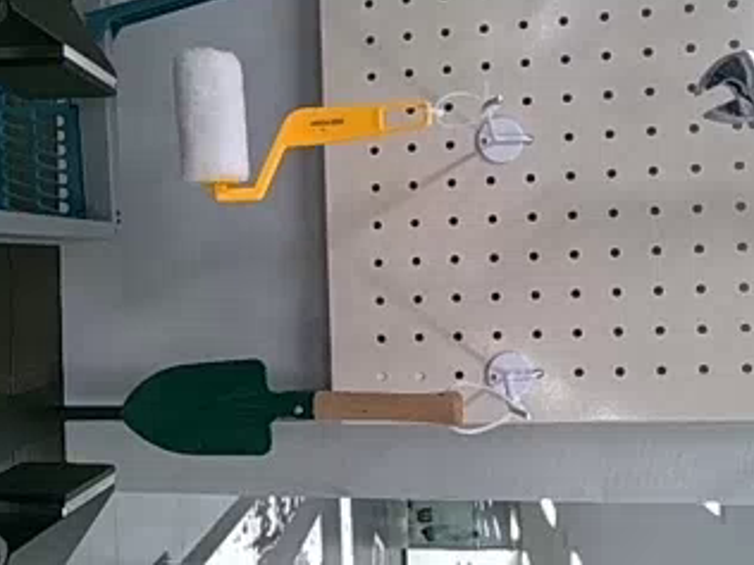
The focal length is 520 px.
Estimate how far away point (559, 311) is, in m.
0.380
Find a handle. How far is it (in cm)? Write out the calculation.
Location: (435, 408)
Edge pixels: (313, 408), (461, 408)
Span in the image = 461 - 313 = 148 px
Physical span ~ 9.0 cm
Distance = focal length * physical span / span in the image = 520 * 9.0 / 148 = 31.6 cm
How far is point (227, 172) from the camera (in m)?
0.310
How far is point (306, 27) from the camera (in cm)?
43.6
